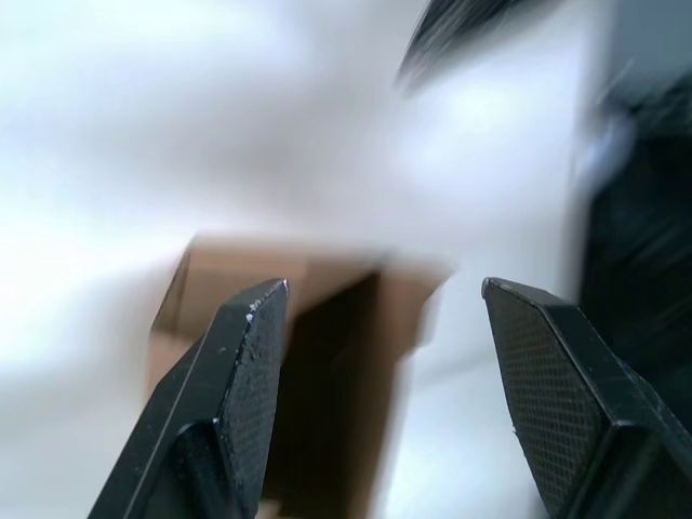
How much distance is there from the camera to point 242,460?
2.54 inches

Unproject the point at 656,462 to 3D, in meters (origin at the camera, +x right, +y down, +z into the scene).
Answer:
(0.040, 0.026, 0.054)

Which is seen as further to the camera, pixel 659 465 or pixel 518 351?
pixel 518 351

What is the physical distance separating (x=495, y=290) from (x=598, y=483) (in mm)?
43

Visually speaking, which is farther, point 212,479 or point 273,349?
point 273,349

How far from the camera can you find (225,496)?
0.201 feet

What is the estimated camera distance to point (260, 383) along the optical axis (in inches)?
2.89

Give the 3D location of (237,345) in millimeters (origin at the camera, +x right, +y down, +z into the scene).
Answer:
(-17, 14, 66)

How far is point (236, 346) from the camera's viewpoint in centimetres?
6.6

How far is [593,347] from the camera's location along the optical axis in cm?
6.4

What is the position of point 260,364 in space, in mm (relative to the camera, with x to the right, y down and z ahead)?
(-15, 19, 74)

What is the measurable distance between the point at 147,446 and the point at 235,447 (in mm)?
13

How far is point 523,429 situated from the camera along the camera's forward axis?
0.078 metres

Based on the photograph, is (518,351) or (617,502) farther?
(518,351)

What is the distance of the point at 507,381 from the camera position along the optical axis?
0.087m

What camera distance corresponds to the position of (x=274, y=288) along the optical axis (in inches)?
3.42

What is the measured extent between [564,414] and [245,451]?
0.162ft

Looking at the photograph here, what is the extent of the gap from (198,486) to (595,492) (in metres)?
0.056

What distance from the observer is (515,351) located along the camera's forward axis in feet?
0.274

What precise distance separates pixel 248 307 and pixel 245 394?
0.048ft
